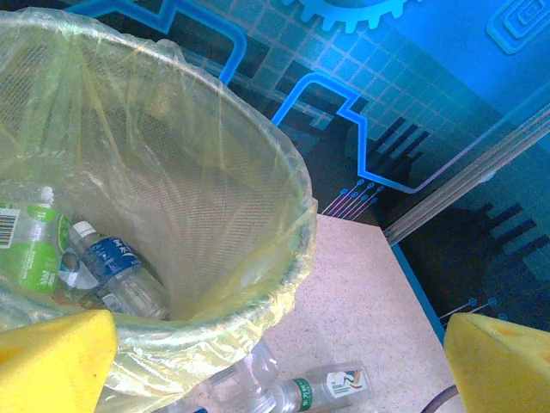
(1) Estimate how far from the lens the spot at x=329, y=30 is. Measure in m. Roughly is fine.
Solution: 0.47
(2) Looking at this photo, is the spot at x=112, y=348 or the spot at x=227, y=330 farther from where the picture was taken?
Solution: spot at x=227, y=330
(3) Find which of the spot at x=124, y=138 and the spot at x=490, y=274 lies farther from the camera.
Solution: spot at x=490, y=274
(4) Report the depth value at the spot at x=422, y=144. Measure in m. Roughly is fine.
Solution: 0.72
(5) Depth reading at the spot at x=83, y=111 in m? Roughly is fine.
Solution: 0.31
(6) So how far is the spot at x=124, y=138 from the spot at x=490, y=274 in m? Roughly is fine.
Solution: 0.81
